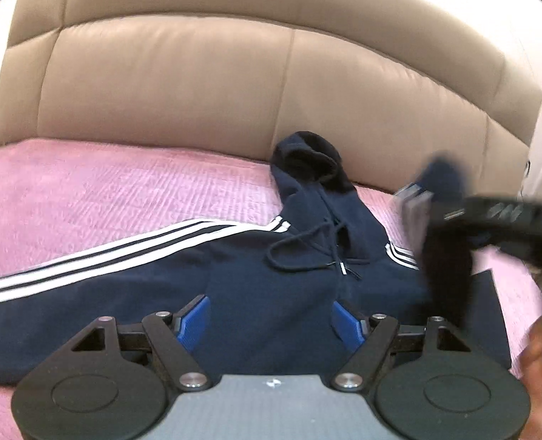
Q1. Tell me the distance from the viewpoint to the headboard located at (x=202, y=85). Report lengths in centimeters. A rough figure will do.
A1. 52 centimeters

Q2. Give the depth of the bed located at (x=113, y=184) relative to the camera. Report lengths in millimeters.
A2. 457 millimeters

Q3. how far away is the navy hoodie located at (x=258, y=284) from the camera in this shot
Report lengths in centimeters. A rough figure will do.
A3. 34 centimeters

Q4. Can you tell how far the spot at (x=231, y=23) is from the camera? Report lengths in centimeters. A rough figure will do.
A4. 48 centimeters

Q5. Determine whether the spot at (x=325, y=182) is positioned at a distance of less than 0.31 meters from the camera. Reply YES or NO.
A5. NO

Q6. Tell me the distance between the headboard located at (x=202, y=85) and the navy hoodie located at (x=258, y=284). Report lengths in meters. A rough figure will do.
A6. 0.45 meters

